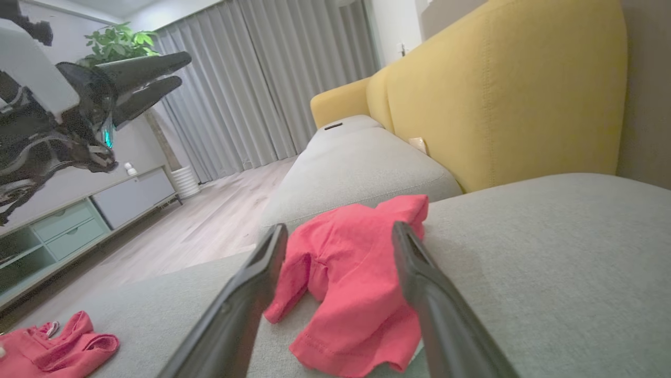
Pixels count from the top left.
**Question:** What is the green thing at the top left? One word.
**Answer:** plant

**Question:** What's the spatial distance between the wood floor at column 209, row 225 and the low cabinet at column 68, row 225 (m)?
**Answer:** Approximately 0.99 m

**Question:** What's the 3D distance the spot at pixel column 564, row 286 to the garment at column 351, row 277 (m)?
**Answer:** Approximately 0.19 m

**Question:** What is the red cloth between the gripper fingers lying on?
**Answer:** the grey sofa seat

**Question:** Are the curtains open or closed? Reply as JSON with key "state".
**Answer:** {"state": "closed"}

